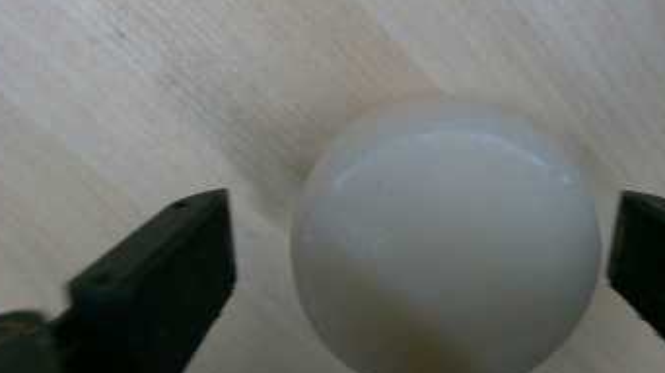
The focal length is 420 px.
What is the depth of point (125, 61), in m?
0.109
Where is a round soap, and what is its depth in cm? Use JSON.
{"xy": [446, 234], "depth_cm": 8.2}
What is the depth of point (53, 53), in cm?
10.8
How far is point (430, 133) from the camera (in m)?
0.081
